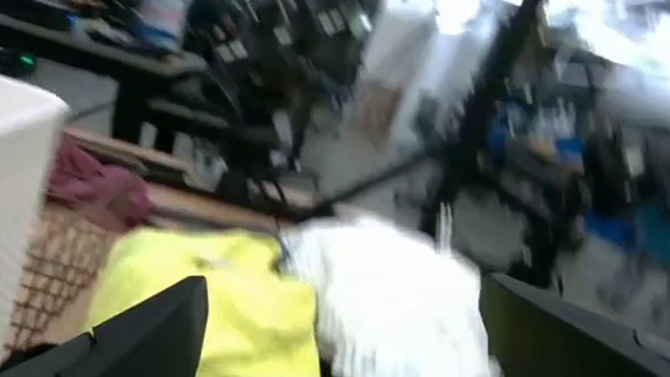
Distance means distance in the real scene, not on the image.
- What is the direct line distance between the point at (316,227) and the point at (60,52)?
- 807 mm
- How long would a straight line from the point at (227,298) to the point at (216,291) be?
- 11 mm
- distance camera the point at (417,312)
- 486 mm
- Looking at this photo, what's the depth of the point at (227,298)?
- 350 mm
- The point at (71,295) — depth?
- 398 mm
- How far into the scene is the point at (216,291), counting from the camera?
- 353 mm
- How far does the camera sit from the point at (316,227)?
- 600 mm
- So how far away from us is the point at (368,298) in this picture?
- 472 mm
